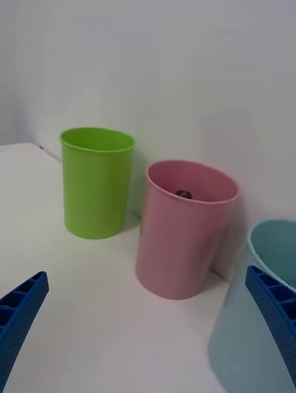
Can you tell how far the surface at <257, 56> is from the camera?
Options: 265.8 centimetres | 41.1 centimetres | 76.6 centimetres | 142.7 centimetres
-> 41.1 centimetres
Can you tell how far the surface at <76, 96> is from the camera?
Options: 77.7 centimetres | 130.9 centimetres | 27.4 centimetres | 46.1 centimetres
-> 77.7 centimetres
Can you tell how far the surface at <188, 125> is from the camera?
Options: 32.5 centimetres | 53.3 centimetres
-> 53.3 centimetres
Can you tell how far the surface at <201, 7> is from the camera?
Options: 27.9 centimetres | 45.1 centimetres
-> 45.1 centimetres
